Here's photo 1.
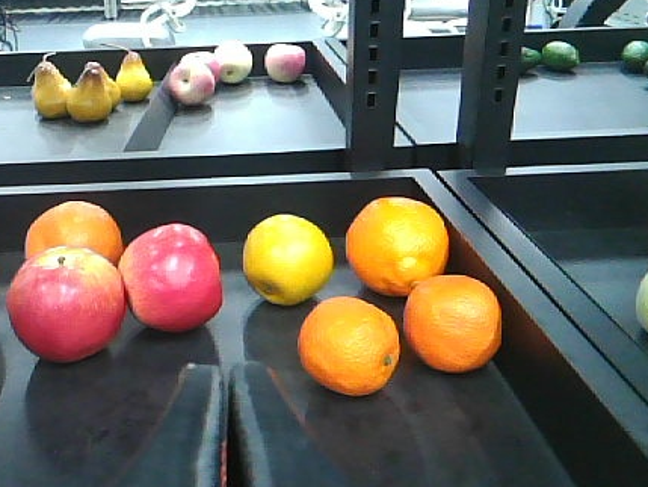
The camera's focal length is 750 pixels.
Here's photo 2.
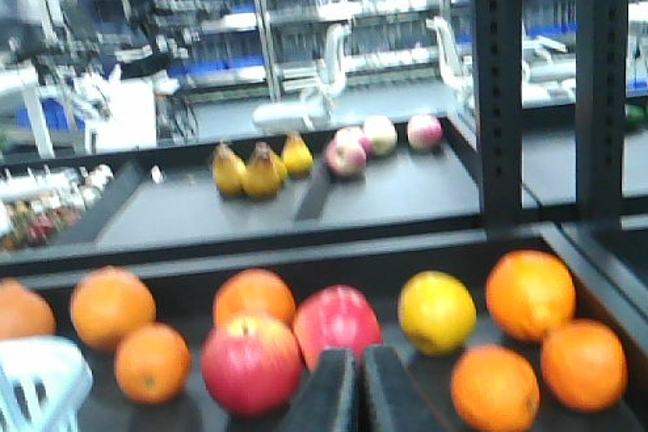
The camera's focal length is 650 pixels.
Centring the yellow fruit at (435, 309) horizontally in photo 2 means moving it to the left.
